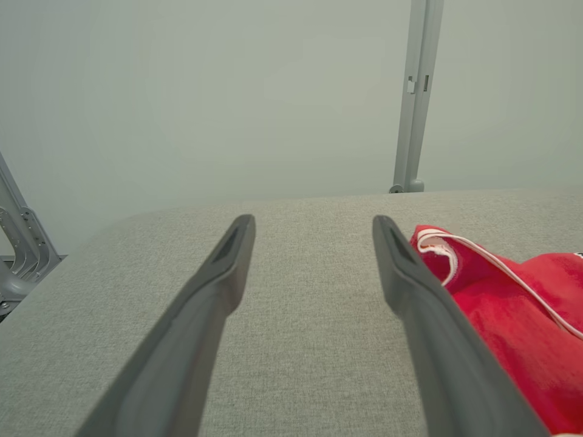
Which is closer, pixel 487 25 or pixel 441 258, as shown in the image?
pixel 441 258

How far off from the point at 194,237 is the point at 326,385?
0.245 m

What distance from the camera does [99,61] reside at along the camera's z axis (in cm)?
61.1

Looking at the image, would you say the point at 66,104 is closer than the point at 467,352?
No

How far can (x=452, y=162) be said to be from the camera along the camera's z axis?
73.5 centimetres

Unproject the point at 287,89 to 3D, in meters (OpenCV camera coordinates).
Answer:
(-0.007, -0.283, 0.638)

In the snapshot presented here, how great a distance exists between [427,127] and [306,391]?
67.4 cm

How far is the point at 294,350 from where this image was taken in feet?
0.754

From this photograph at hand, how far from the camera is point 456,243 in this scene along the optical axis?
20.0 cm

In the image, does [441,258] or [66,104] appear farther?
[66,104]

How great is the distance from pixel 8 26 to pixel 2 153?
296mm

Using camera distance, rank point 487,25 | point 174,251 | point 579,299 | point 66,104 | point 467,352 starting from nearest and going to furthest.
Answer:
point 467,352
point 579,299
point 174,251
point 487,25
point 66,104

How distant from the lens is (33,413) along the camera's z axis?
0.689ft

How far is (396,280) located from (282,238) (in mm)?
277

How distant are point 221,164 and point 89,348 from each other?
53.3cm

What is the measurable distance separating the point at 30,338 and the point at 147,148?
526 mm

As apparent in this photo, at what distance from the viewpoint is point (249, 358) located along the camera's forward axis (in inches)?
8.98

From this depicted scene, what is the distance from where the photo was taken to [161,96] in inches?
25.49

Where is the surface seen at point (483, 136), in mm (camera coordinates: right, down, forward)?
(476, -202, 698)

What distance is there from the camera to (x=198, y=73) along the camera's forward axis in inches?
24.55

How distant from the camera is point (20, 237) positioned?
2.695ft

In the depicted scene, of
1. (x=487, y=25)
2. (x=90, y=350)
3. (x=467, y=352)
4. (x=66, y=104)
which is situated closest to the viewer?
(x=467, y=352)

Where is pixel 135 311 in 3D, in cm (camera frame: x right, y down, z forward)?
(-14.4, 8.6, 28.2)
